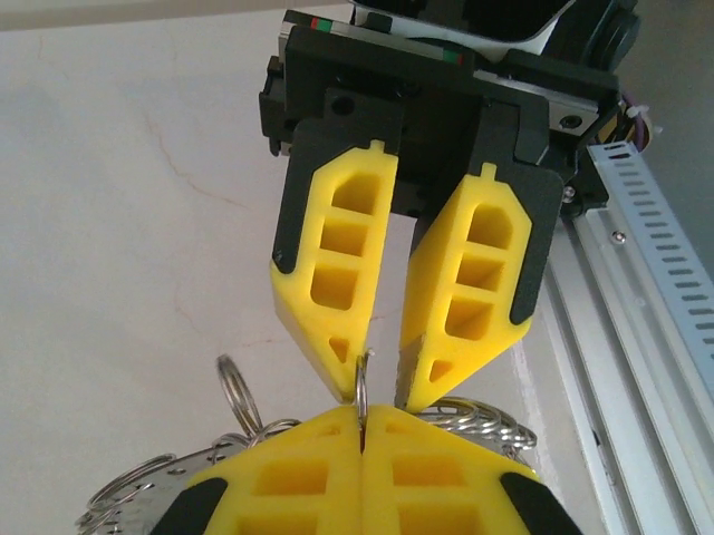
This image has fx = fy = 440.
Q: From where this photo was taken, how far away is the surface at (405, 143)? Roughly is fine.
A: Roughly 13 centimetres
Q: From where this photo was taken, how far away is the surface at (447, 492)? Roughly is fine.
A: Roughly 6 centimetres
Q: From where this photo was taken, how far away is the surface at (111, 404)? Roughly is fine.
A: Roughly 29 centimetres
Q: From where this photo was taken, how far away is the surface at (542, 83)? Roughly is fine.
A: Roughly 12 centimetres
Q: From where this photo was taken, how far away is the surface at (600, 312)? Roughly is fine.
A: Roughly 31 centimetres
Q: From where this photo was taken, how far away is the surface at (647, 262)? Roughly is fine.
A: Roughly 33 centimetres
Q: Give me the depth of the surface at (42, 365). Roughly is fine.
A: Roughly 31 centimetres
